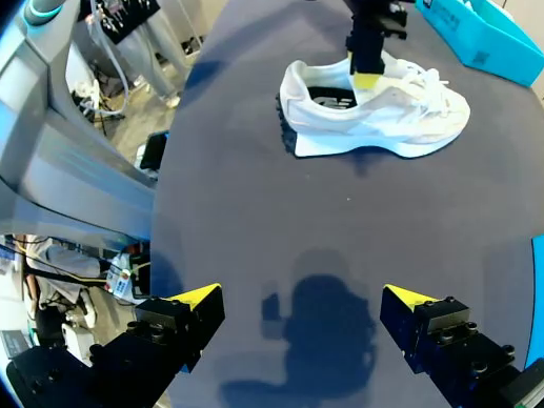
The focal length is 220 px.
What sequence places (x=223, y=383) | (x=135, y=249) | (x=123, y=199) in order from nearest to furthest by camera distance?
(x=223, y=383) < (x=123, y=199) < (x=135, y=249)

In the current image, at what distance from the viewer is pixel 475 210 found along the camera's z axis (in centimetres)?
21.8

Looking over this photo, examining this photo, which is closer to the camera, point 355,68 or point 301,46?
point 355,68

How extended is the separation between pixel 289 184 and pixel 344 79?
161 millimetres

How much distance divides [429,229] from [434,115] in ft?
0.501

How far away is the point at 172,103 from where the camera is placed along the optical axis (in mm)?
1525

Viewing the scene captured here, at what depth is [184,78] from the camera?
4.992 feet

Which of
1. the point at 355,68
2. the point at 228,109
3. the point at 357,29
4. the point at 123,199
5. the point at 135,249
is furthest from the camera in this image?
the point at 135,249

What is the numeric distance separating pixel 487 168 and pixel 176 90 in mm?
1939

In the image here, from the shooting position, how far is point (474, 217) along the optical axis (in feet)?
0.709

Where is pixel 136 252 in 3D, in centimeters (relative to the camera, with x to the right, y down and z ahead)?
(-60.1, 20.5, 82.2)

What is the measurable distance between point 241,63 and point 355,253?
424mm

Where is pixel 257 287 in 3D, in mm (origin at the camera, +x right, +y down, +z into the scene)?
(-21, 105, 265)

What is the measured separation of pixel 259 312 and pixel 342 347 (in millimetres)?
113

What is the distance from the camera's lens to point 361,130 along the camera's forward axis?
23.5cm

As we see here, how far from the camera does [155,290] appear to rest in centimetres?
29.8

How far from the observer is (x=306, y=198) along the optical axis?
283mm

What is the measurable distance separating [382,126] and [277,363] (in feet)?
1.047

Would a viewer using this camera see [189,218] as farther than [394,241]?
Yes

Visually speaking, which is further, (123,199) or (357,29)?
(123,199)

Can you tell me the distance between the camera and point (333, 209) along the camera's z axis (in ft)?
0.889

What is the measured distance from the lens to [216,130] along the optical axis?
353mm

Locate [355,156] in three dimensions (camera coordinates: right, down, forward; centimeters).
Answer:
(11.3, -6.7, 28.4)
